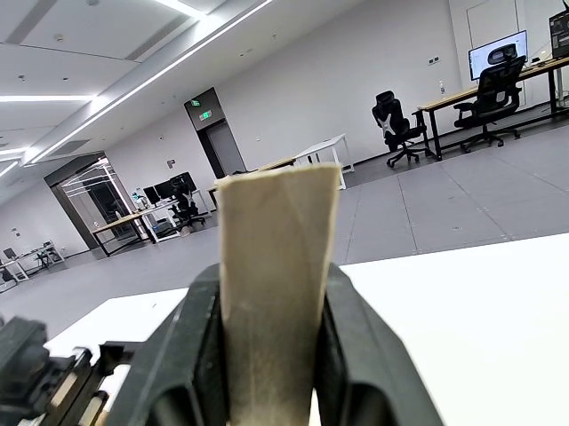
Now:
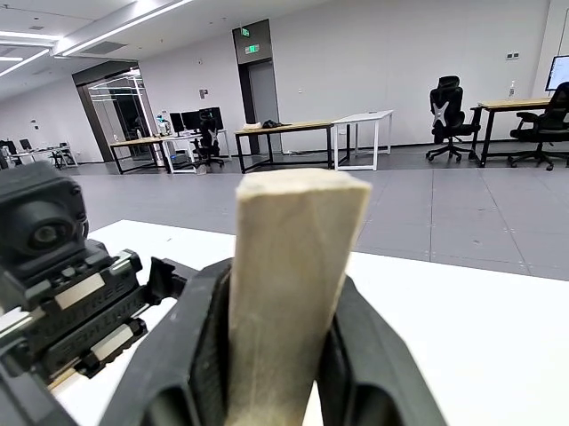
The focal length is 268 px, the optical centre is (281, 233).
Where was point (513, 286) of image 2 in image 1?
[463, 254]
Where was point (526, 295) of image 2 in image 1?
[475, 259]
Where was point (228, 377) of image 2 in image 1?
on the gripper
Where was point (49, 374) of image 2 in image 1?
out of view
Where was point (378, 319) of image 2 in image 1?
on the gripper
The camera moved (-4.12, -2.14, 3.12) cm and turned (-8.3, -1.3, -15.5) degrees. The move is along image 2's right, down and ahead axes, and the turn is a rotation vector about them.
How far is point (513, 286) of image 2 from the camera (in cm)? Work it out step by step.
Match in image 1: (463, 254)
Lens distortion: small
Without the rotation = (463, 254) rotated by (8.3, 1.3, 15.5) degrees = (462, 264)
Disparity in x = 462 - 513 = -51 px
Pixels from centre = 462 - 281 = 181 px
Depth = (focal length × move right - pixels from centre × move ahead) / disparity = (268 × (-4.12) - 181 × 3.12) / (-51) = (-1104.16 - 564.72) / (-51) = -1668.88 / (-51) = 32.7 cm
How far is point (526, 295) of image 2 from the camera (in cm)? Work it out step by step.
Match in image 1: (475, 259)
Lens distortion: small
Without the rotation = (475, 259) rotated by (8.3, 1.3, 15.5) degrees = (472, 272)
Disparity in x = 472 - 526 = -54 px
Pixels from centre = 472 - 281 = 191 px
Depth = (focal length × move right - pixels from centre × move ahead) / disparity = (268 × (-4.12) - 191 × 3.12) / (-54) = (-1104.16 - 595.92) / (-54) = -1700.08 / (-54) = 31.5 cm
